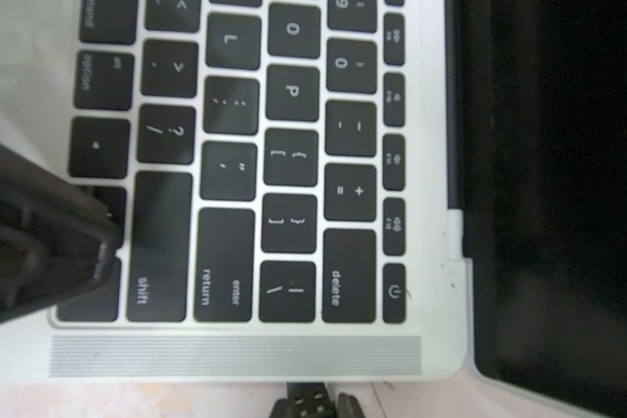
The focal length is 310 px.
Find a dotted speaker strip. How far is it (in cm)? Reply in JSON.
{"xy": [234, 356], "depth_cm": 8.9}
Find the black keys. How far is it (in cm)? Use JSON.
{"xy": [226, 254], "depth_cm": 9.0}
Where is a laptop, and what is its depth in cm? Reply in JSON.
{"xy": [440, 346], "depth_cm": 9.5}
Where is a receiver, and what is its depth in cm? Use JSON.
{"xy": [310, 417], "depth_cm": 9.3}
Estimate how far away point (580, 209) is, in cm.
7.0
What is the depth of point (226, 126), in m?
0.093
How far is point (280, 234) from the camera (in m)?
0.092
